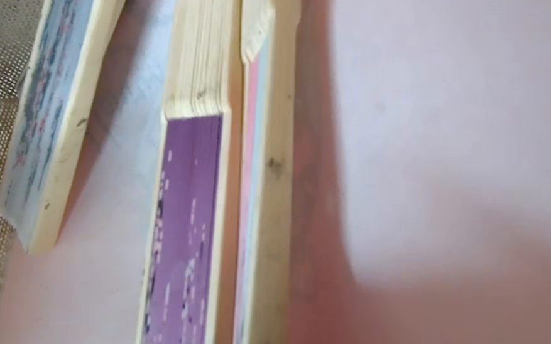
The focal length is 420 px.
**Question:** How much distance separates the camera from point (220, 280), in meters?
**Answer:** 0.100m

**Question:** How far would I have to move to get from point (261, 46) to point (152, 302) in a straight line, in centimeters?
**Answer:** 7.2cm

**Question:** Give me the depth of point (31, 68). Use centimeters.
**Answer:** 15.6cm

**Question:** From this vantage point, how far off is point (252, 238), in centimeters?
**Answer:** 8.9cm

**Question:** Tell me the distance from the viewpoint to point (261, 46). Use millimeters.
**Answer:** 102mm

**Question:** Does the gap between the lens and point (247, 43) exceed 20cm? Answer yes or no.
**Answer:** no

